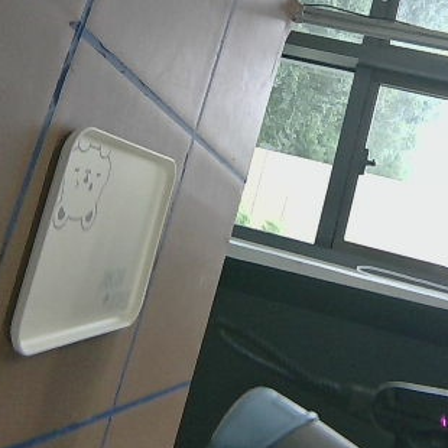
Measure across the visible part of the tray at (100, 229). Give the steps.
Real size ≈ 22.8 cm
Edges: (68, 343), (124, 141)
Size in the image = √((124 − 68)² + (343 − 141)²) = 210 px
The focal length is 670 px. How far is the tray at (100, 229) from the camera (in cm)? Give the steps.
Distance from the camera = focal length × real size ÷ size in the image = 670 × 22.8 ÷ 210 = 72.7 cm
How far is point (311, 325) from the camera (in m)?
2.102
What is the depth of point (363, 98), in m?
2.853
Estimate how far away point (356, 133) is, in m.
2.829
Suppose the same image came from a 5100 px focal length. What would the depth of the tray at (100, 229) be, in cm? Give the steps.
Distance from the camera = focal length × real size ÷ size in the image = 5100 × 22.8 ÷ 210 = 553.7 cm
